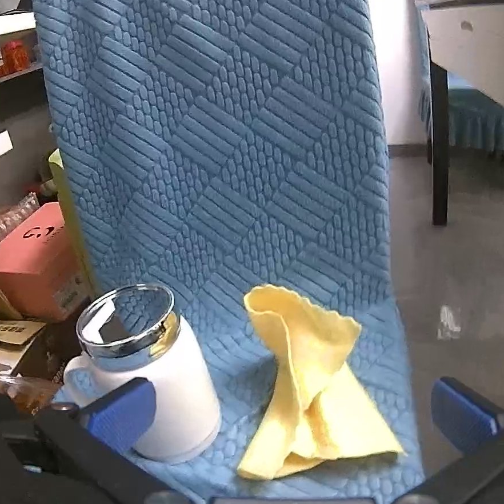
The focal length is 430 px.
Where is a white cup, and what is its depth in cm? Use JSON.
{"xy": [132, 332], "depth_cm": 27.5}
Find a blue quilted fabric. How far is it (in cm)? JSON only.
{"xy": [212, 79], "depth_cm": 36.0}
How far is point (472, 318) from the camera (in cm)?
101.5
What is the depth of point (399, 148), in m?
1.912
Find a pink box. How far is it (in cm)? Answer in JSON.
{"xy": [34, 268], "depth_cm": 70.7}
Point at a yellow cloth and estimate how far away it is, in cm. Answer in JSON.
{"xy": [320, 415], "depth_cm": 29.1}
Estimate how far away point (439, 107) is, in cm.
117.5
